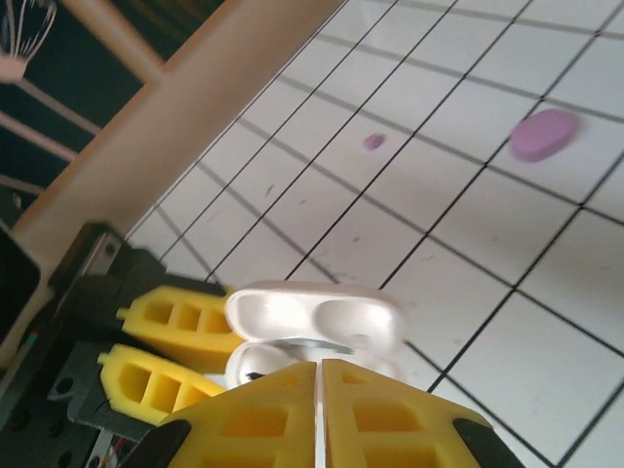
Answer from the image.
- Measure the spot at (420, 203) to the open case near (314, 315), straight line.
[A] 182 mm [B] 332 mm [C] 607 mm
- [B]
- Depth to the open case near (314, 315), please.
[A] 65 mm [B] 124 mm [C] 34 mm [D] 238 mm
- [B]
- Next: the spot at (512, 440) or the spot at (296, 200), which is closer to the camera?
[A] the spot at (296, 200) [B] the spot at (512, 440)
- [B]
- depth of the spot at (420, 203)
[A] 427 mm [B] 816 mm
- [A]
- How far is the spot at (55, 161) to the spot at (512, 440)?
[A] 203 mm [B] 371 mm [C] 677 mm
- [C]
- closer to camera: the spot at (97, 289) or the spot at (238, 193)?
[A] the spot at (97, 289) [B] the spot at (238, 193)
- [A]
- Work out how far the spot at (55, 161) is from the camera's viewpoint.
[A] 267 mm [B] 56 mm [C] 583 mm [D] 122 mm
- [C]
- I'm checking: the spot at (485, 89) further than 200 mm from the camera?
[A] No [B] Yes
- [B]
